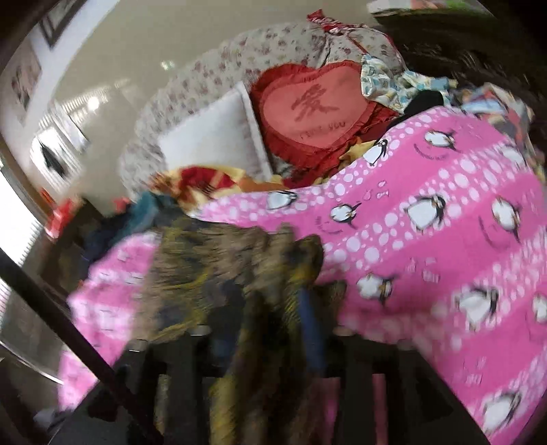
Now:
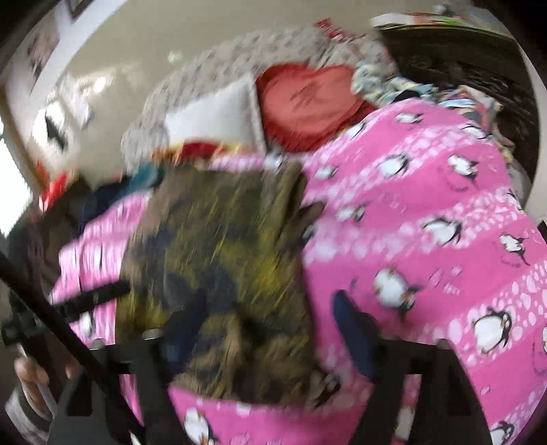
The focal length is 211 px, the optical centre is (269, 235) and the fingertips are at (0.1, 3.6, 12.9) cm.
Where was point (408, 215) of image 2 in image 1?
[442, 287]
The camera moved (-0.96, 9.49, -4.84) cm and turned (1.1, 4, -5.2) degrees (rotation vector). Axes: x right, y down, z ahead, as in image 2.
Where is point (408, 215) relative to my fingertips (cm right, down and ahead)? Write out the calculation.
Same point in image 1: (442, 287)
Lens distortion: too large to triangulate
Depth by eye ≈ 21.3 cm
Right of the camera ≈ 16.7 cm
Down from the camera ≈ -2.5 cm
Offset = (right, down, depth) - fingertips = (16.7, -2.5, 21.3) - (0.1, 3.6, 12.9) = (16.6, -6.1, 8.4) cm
Between the fingers? no
